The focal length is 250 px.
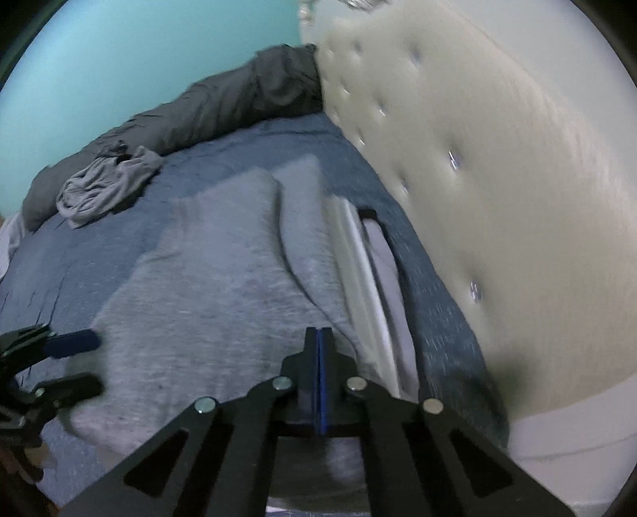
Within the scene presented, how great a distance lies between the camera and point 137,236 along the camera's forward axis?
1.437ft

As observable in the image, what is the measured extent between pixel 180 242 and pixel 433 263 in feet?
0.946

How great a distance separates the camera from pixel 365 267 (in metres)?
0.178

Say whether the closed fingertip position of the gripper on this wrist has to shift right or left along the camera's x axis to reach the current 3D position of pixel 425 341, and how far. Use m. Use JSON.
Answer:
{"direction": "right", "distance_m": 0.102}

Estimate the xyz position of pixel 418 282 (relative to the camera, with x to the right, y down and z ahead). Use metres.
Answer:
(0.111, 0.011, 0.264)

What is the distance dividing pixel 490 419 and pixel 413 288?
0.168 m

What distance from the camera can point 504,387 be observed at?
0.166 metres

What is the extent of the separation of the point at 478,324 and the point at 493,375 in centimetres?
5.7

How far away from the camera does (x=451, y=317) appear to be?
8.98 inches

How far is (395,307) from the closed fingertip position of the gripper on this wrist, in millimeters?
81

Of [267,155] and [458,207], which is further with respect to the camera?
[267,155]

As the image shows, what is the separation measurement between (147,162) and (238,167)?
38.8 cm

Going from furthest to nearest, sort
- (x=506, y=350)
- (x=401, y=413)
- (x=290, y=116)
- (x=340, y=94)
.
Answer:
1. (x=290, y=116)
2. (x=340, y=94)
3. (x=506, y=350)
4. (x=401, y=413)

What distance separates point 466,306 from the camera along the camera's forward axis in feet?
0.755

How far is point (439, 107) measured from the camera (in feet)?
0.592

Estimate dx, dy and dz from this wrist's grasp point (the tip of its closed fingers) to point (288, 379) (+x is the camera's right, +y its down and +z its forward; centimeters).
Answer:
(-1.3, 0.1, -5.0)

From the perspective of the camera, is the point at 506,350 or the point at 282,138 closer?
the point at 506,350

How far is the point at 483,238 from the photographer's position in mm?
182

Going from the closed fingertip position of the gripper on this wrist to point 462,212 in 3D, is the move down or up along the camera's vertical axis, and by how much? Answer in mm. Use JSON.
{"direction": "up", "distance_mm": 95}

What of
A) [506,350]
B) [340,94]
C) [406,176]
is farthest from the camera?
[340,94]

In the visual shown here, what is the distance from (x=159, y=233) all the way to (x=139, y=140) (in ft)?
1.829

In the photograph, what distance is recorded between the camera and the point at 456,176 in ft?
0.648

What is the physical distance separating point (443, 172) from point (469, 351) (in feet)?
0.600

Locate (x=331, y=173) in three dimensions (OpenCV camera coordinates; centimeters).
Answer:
(1.8, -18.1, 42.2)

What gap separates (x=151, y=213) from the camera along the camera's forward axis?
48.3 cm

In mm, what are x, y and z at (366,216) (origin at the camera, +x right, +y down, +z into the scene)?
(53, -65, 274)

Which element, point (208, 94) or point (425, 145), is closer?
point (425, 145)
